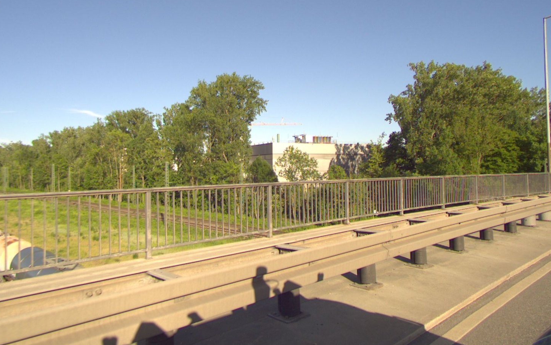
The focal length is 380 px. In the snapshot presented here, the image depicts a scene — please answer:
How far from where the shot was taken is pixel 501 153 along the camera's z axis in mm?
66701

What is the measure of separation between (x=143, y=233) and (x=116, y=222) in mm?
11657

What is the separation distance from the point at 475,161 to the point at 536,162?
8.66 meters

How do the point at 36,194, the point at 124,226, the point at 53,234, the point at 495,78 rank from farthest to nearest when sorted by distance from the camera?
1. the point at 495,78
2. the point at 124,226
3. the point at 53,234
4. the point at 36,194

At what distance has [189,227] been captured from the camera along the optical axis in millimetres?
62782

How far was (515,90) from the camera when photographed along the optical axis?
271ft

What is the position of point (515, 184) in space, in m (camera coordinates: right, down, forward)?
(9.49, 0.44, 16.11)

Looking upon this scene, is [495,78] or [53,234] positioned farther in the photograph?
[495,78]

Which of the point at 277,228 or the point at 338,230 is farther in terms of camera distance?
the point at 277,228

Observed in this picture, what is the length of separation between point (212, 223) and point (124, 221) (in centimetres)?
1646

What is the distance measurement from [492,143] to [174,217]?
5809 cm

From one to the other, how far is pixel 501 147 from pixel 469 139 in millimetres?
7921

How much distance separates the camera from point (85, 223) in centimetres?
6411

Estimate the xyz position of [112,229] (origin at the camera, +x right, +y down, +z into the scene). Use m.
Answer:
(-26.52, 8.91, 59.05)

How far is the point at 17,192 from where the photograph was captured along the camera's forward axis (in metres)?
4.06

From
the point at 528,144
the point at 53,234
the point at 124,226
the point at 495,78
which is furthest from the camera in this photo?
the point at 495,78

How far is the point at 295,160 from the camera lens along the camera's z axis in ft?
231

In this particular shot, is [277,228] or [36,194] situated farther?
[277,228]

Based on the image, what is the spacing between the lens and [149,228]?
61078 millimetres

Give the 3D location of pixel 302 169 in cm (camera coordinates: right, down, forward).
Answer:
(473, -49, 6939)

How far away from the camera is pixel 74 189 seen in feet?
14.9

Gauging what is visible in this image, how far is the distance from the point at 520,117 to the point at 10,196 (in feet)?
289

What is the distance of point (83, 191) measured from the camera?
183 inches
